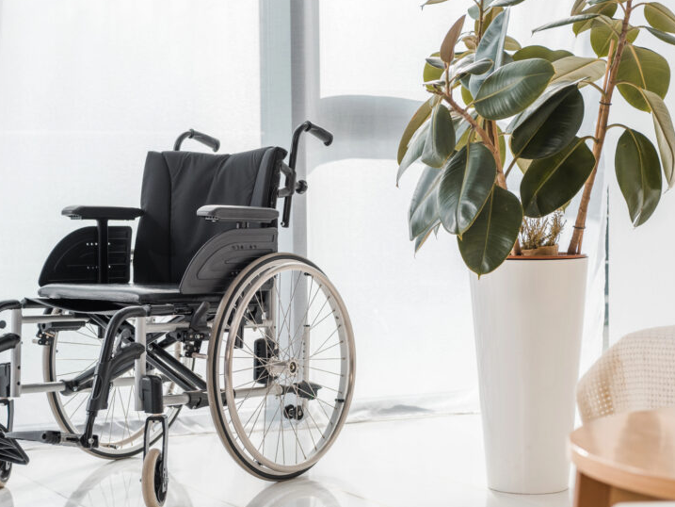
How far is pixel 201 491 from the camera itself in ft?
7.96

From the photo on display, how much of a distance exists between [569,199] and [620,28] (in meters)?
0.46

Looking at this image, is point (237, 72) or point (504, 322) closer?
point (504, 322)

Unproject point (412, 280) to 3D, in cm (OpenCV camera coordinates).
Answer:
(26, 9, 344)

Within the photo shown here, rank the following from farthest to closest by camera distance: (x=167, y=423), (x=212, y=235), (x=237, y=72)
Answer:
(x=237, y=72), (x=212, y=235), (x=167, y=423)

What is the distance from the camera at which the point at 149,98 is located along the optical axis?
3.04m

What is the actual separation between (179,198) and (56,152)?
458 mm

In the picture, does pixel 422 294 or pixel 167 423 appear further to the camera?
pixel 422 294

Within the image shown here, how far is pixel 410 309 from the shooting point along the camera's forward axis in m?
3.44

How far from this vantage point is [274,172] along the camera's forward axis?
8.37ft

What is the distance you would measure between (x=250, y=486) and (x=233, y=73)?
4.48 ft

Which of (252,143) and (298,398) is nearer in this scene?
(298,398)

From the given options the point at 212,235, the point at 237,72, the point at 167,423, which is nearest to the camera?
the point at 167,423

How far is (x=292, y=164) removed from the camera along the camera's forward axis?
105 inches

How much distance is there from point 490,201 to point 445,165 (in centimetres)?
14

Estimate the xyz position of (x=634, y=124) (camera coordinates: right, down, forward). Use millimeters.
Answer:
(977, -422, 3268)

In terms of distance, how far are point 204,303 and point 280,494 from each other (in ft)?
1.67

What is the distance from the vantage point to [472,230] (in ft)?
7.29

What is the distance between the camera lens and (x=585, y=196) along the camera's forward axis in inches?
96.1

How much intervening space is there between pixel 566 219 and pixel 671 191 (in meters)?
0.60

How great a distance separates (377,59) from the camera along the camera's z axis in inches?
132

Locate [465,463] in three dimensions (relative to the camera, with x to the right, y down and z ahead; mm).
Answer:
(357, 585, 2736)

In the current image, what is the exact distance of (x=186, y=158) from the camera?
276 cm
